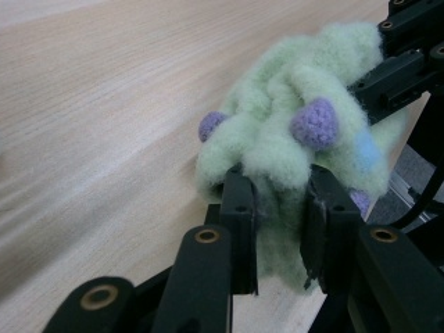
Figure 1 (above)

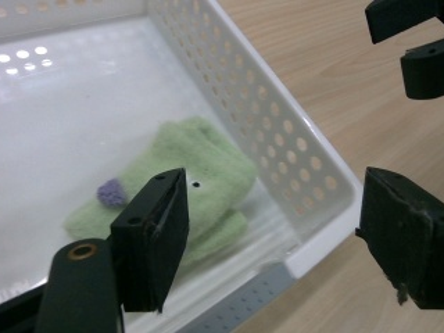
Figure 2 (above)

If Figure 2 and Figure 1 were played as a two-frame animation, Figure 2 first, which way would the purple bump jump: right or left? Right
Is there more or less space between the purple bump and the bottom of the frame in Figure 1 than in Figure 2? More
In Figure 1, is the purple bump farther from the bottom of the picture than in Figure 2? Yes
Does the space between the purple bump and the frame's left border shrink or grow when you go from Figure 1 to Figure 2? Shrink
